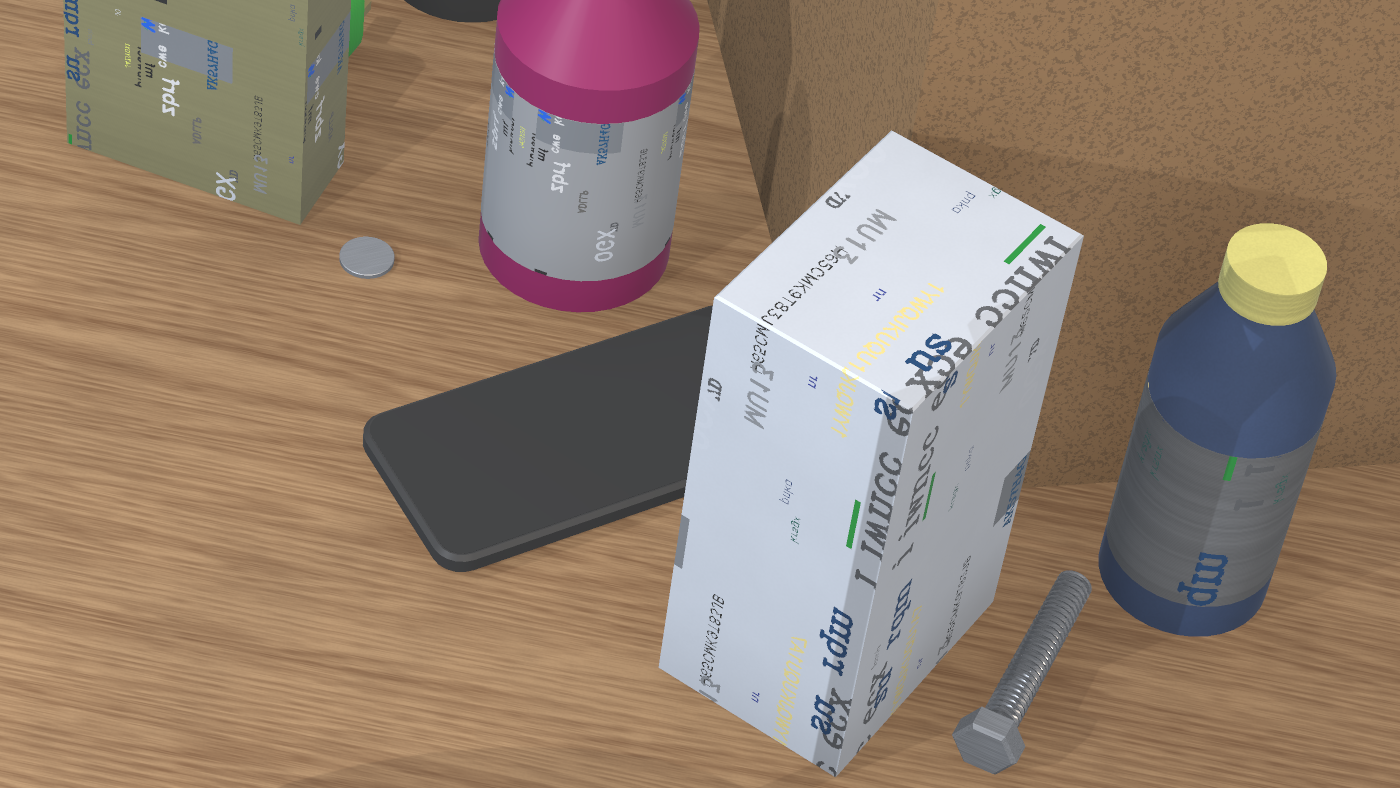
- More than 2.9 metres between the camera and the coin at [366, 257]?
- No.
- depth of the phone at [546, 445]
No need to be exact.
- 1.2 metres.
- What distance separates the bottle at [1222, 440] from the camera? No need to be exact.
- 1.1 metres.
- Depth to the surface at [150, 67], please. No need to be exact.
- 1.3 metres.
